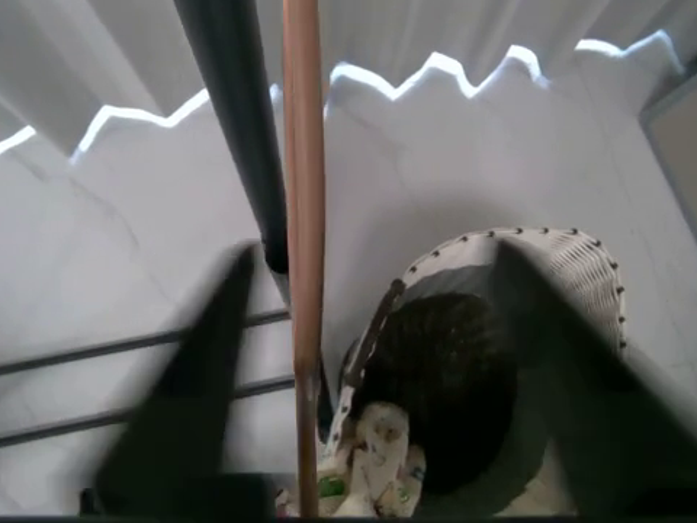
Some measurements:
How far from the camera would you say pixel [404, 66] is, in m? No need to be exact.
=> Its depth is about 1.09 m.
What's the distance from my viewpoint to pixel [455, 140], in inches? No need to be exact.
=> Roughly 45 in from the viewpoint.
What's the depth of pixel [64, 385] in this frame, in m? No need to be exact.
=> I'd say 0.96 m.
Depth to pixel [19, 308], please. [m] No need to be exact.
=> Around 0.99 m.
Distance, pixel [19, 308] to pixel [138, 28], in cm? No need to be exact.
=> I'd say 64 cm.
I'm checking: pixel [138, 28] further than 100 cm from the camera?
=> no
